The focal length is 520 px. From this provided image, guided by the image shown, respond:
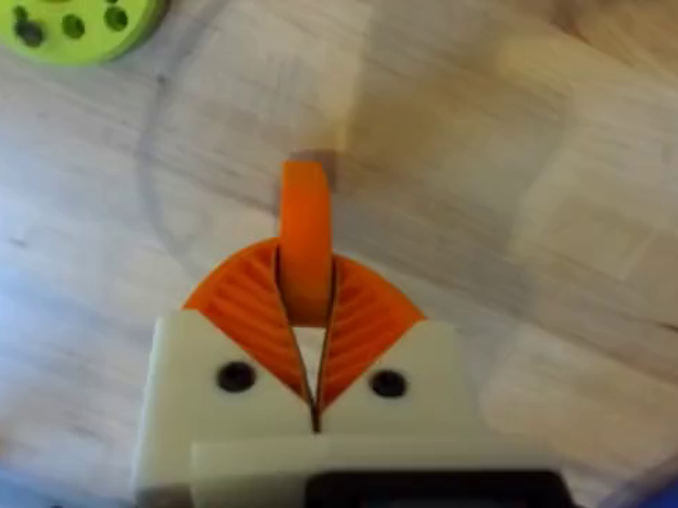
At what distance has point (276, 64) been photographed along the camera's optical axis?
0.24m

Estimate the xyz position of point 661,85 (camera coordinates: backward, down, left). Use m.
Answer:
(-0.249, -0.079, -0.150)

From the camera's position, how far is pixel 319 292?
18.4 cm

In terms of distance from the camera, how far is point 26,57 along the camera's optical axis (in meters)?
0.23

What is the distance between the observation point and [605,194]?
27.3cm

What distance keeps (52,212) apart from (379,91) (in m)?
0.18

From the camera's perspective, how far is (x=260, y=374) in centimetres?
14.6

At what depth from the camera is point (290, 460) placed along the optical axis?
0.11 meters

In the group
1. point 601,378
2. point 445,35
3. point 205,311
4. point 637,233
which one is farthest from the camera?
point 601,378

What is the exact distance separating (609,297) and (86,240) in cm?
29.2

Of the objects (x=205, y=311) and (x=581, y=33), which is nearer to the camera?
(x=205, y=311)

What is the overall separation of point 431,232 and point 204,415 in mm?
177

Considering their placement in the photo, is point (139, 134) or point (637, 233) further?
point (637, 233)

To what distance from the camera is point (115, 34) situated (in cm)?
21.2

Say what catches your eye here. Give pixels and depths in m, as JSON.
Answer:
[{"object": "lime-green disc", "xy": [60, 21], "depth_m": 0.209}]

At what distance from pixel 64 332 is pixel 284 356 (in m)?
0.21

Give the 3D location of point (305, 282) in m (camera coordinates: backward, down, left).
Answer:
(-0.185, 0.010, 0.012)

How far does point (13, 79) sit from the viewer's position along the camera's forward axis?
0.776 ft
